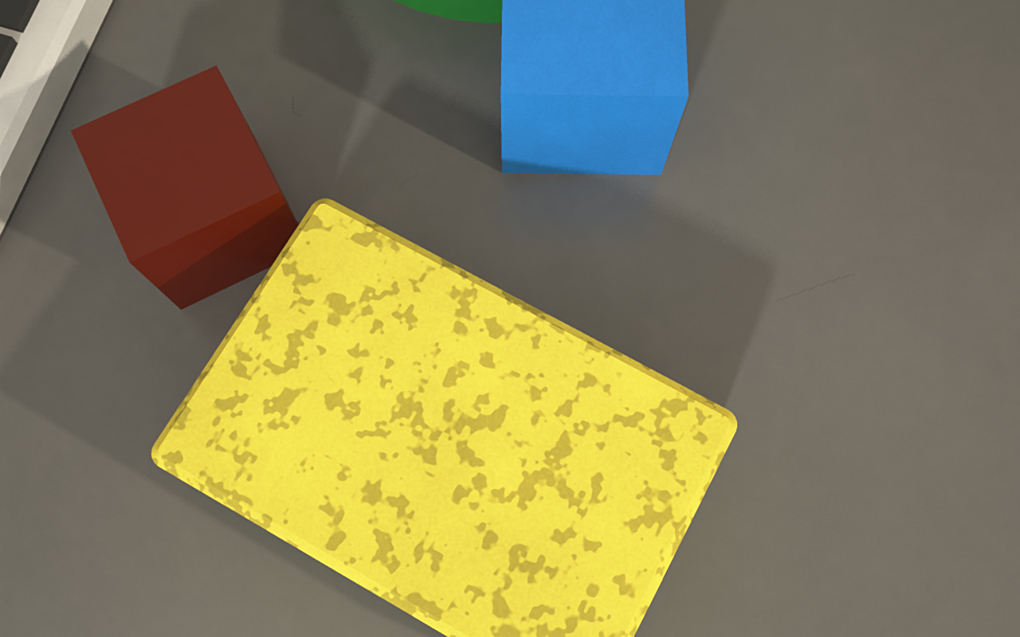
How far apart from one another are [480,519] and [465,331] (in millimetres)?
38

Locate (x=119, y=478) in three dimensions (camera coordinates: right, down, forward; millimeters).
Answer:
(-88, 36, 226)

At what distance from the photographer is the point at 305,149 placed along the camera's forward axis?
0.817 feet

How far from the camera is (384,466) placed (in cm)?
19.5

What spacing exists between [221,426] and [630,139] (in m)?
0.11

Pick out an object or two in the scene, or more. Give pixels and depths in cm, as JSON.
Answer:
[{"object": "sponge", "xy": [445, 439], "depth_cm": 19.6}]

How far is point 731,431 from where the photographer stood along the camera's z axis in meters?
0.20

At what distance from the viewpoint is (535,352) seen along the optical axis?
201 mm

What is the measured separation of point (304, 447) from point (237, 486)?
15mm

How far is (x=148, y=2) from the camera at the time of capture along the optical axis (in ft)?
0.86

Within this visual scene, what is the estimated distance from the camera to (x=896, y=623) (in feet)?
0.71

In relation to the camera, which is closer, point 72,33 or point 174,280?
point 174,280

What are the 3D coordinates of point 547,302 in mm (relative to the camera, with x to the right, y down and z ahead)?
(9, -4, 238)

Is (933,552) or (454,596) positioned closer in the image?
(454,596)

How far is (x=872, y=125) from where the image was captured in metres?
0.25

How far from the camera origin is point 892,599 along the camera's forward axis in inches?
8.62
